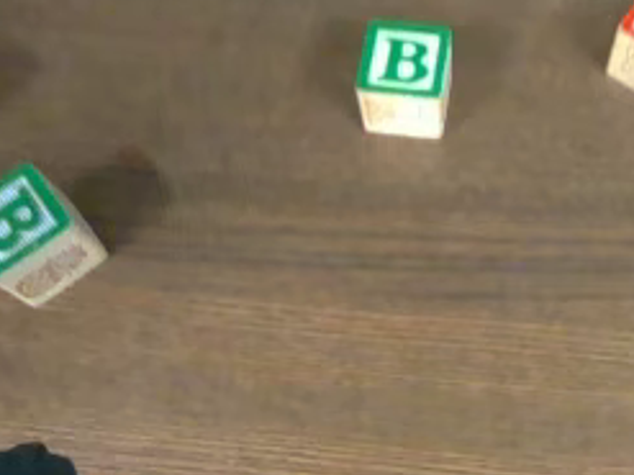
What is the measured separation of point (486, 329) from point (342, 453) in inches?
2.44

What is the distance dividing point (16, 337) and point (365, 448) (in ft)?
0.415

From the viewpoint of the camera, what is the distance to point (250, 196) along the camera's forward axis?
1.040ft

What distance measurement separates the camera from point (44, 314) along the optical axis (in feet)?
1.028

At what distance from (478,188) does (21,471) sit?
0.761ft

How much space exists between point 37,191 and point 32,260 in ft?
0.076

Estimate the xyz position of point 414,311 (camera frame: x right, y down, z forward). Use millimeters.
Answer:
(35, 26, 290)

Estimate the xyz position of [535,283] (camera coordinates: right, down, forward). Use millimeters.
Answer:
(77, 16, 286)

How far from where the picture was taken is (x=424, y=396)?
27.9 centimetres

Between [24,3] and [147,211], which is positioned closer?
[147,211]

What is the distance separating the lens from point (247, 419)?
28.7 centimetres

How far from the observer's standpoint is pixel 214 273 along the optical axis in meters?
0.308

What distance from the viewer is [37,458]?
9.5cm

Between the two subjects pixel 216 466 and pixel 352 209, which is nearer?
pixel 216 466

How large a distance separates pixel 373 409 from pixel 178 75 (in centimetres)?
15.4

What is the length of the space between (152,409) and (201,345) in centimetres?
2.5

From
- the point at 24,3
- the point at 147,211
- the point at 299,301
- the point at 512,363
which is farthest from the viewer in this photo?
the point at 24,3

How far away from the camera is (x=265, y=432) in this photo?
0.284 m

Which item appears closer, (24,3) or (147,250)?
(147,250)

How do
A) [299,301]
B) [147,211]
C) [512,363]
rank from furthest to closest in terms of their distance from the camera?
[147,211] → [299,301] → [512,363]

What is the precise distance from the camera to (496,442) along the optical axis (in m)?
0.269

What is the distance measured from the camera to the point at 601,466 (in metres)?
0.260

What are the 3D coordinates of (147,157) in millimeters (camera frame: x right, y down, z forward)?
(-61, -30, 330)
